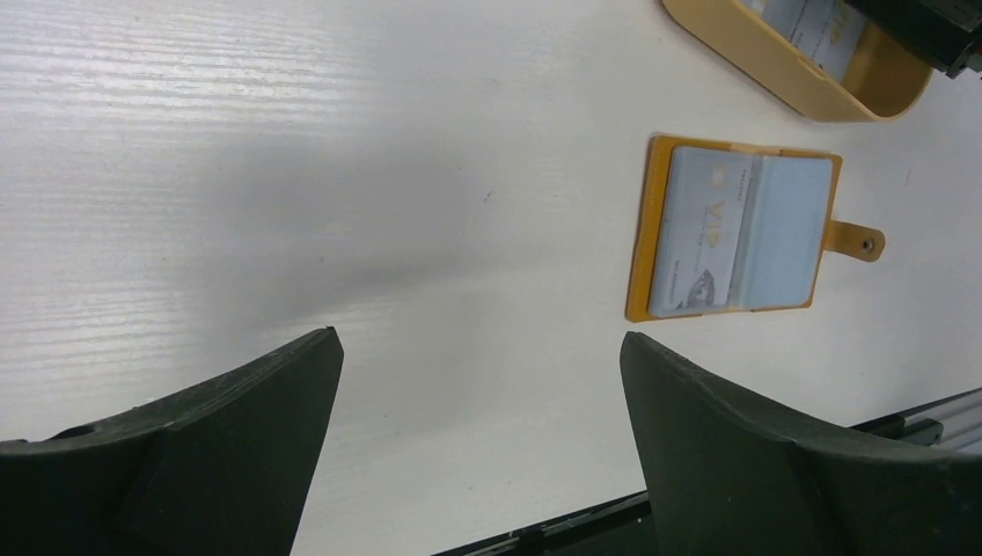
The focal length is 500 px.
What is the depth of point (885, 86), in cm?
29.9
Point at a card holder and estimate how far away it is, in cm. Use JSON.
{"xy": [738, 228], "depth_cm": 29.4}
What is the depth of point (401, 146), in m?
0.212
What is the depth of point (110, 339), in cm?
18.4
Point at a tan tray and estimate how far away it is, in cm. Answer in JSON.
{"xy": [881, 87], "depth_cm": 30.0}
